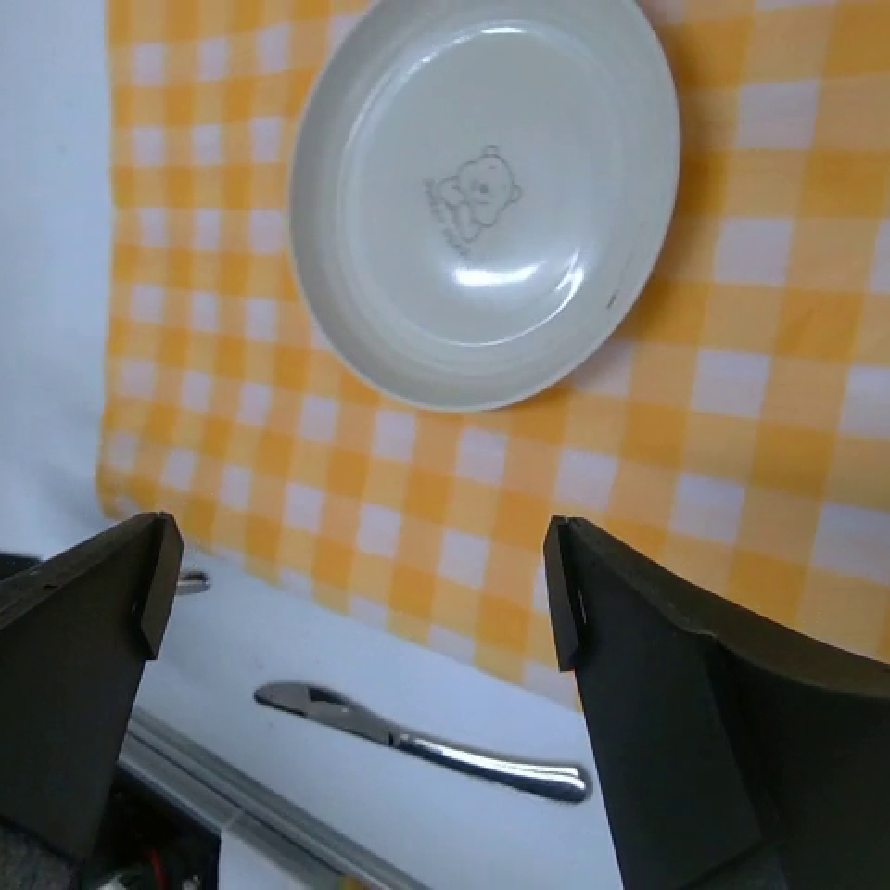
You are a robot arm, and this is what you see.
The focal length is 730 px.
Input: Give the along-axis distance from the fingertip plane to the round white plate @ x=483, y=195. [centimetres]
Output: 22cm
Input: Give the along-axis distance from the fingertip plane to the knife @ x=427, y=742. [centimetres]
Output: 5cm
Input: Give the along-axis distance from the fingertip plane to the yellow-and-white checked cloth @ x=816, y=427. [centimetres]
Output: 9cm
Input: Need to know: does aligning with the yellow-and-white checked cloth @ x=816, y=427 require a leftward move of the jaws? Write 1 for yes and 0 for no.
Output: 0
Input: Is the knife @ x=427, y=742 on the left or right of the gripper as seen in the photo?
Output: Right
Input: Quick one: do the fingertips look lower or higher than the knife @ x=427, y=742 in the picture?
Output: Higher
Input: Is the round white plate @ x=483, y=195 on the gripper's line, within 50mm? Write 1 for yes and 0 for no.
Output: 0
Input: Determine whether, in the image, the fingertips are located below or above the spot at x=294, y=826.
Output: Above
